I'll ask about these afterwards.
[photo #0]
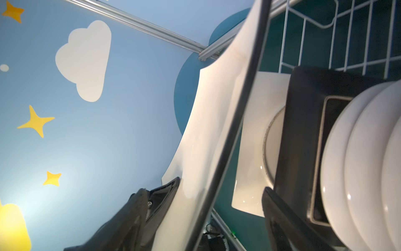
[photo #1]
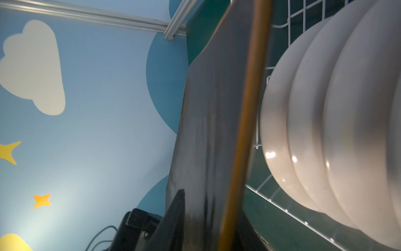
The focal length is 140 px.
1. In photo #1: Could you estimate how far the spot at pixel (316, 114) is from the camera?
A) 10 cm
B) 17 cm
A
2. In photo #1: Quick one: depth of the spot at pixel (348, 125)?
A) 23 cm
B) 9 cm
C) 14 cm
B
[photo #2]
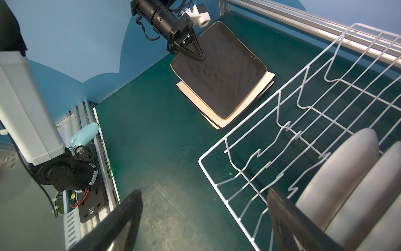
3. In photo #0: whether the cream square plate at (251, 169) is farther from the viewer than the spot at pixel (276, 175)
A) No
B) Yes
B
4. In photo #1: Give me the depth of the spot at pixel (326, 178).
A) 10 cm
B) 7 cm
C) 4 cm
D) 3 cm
A
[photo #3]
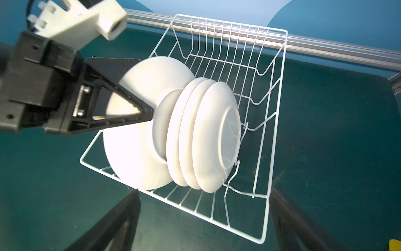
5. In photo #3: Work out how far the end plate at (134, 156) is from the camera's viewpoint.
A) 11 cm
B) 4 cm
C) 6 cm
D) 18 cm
D
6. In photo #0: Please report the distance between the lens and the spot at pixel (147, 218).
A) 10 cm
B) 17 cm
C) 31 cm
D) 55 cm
B
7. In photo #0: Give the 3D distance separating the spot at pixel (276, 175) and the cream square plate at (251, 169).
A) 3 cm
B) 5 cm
B
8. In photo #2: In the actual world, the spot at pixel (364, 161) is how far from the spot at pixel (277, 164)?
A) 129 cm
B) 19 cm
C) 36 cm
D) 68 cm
B
